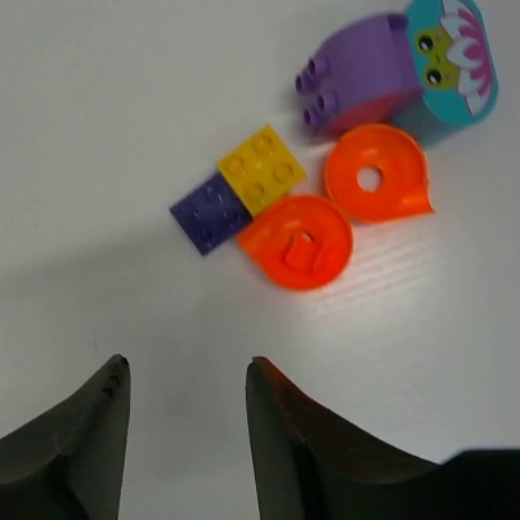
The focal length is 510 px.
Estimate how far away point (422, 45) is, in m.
0.217
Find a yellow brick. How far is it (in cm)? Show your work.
Location: (260, 170)
Opposite edges: (235, 190), (288, 151)
Size in the image = √((288 - 235)² + (190 - 151)²) = 66 px
Actual size ≈ 3.0 cm
Distance = focal length · actual size / size in the image = 510 · 3.0 / 66 = 23.2 cm
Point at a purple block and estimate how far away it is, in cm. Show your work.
Location: (211, 214)
Opposite edges: (194, 191), (228, 237)
Size in the image = √((228 - 194)² + (237 - 191)²) = 57 px
Actual size ≈ 3.0 cm
Distance = focal length · actual size / size in the image = 510 · 3.0 / 57 = 26.8 cm
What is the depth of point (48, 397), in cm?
28.1
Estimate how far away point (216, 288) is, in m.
0.268
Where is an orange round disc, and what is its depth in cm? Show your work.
Location: (384, 149)
Opposite edges: (323, 180), (426, 165)
Size in the image = √((426 - 323)² + (180 - 165)²) = 104 px
Actual size ≈ 4.8 cm
Distance = focal length · actual size / size in the image = 510 · 4.8 / 104 = 23.5 cm
